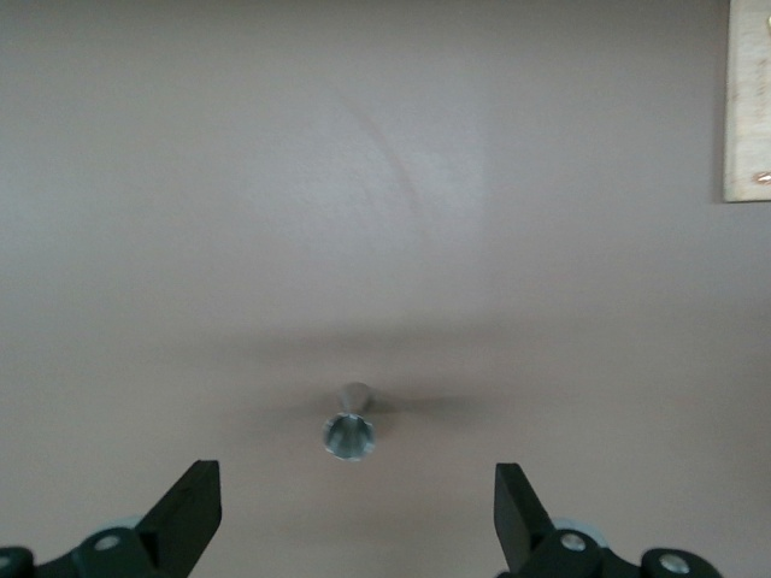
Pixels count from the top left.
Determine whether the metal jigger is positioned to the right of the gripper in the frame. No.
Along the gripper's forward direction, how far do the fingertips have left to the metal jigger? About 29.0 cm.
